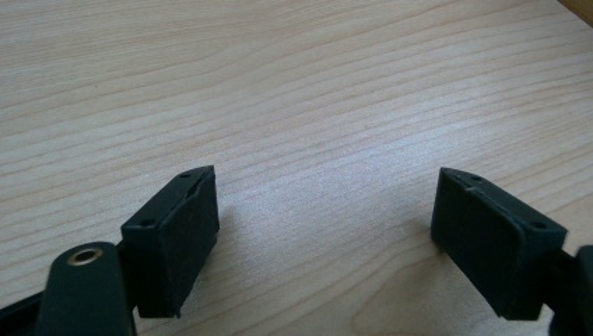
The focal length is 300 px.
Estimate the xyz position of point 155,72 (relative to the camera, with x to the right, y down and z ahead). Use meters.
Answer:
(-0.066, -0.045, 0.142)

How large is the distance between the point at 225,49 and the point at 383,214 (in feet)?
0.356

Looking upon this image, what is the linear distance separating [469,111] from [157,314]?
0.136 m

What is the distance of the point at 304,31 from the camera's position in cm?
15.7

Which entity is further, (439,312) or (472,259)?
(439,312)

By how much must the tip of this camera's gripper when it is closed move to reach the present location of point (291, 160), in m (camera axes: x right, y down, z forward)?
(-0.012, -0.011, 0.005)

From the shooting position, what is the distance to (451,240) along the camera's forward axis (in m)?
0.079

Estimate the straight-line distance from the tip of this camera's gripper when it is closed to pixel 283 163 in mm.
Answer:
18

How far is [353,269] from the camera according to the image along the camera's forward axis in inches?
3.86

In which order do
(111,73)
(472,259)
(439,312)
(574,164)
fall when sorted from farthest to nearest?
(111,73) → (574,164) → (439,312) → (472,259)

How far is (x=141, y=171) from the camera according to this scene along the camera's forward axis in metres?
0.116

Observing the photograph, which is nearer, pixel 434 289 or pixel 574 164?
pixel 434 289

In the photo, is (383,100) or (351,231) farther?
(383,100)

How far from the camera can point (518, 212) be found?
6.1 centimetres

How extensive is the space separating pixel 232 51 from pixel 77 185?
0.294 ft

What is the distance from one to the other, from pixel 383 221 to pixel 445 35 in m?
0.111

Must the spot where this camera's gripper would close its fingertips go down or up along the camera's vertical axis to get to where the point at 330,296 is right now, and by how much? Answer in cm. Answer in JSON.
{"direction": "down", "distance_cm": 3.2}

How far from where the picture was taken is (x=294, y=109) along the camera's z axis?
0.431 ft

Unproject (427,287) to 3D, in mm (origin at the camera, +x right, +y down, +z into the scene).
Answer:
(41, 38, 95)

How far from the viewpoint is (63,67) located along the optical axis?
143mm

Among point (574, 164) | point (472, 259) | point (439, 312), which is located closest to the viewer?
point (472, 259)

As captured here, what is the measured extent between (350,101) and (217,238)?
0.080 m

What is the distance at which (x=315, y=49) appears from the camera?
15.0 centimetres

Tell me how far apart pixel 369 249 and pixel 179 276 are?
62 millimetres

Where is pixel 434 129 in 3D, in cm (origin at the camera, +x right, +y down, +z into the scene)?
(5.7, -1.6, 12.6)

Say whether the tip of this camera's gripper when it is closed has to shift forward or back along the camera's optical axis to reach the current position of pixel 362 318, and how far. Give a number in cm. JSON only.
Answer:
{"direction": "back", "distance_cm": 2.3}

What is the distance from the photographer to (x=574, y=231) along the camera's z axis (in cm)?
10.2
